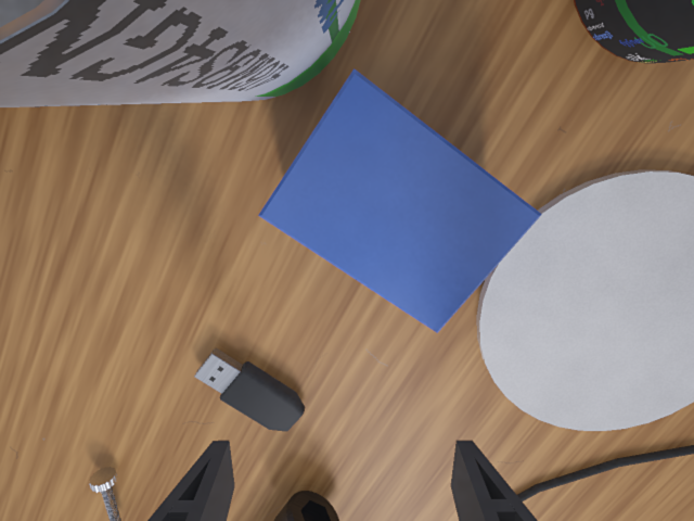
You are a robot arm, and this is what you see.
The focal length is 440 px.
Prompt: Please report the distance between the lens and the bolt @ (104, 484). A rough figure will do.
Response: 17 cm

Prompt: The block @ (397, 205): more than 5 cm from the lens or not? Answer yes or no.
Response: yes

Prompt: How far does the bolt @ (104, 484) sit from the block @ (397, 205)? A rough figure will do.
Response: 16 cm

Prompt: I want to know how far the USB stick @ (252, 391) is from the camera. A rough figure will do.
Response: 16 cm

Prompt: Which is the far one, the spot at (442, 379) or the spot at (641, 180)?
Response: the spot at (442, 379)

